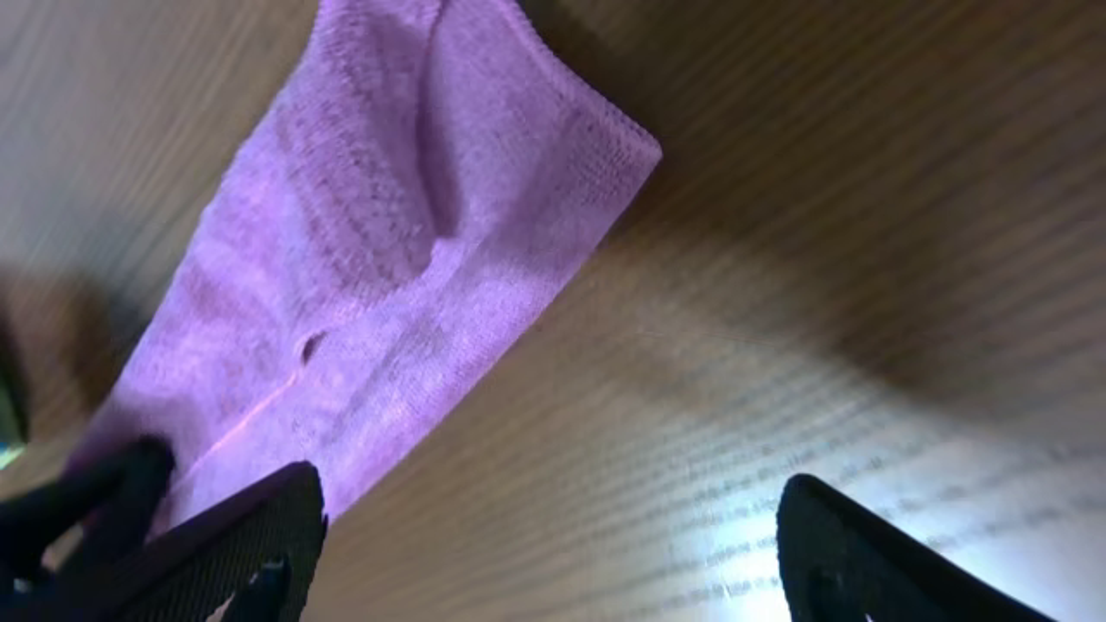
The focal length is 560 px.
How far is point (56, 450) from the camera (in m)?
0.338
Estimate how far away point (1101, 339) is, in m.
0.101
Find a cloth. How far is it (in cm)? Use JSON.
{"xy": [439, 171], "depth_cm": 15.5}
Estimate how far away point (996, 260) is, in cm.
10.7
